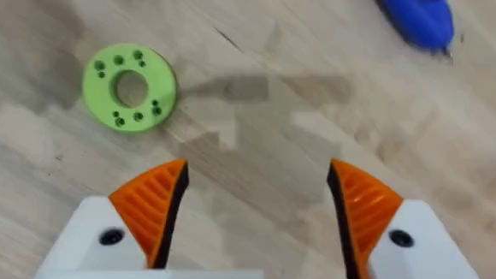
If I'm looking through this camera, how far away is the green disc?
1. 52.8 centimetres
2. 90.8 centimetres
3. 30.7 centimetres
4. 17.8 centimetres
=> 3
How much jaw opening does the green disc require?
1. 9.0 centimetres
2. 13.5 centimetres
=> 1
